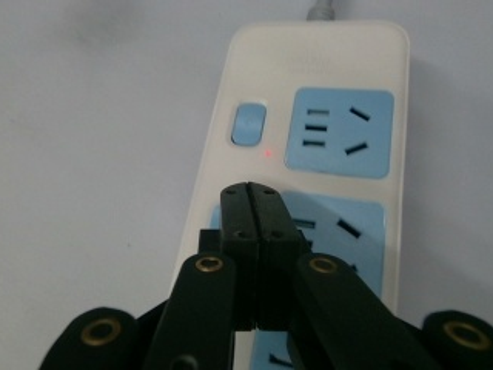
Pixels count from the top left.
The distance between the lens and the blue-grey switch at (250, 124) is 12.7 centimetres.
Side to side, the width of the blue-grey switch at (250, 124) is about 1.1 centimetres.
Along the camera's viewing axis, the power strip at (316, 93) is 12.4 centimetres out.
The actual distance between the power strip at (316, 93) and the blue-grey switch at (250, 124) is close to 2.7 centimetres.
